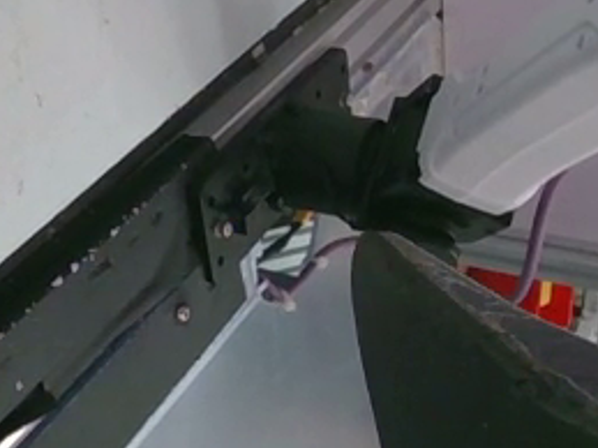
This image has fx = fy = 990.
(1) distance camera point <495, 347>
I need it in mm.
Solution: 103
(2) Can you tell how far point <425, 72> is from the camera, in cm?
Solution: 86.6
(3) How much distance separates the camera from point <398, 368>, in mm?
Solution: 132
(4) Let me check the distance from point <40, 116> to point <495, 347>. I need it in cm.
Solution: 35.7
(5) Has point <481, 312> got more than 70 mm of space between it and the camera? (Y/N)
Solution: Y
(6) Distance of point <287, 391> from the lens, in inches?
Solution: 28.5
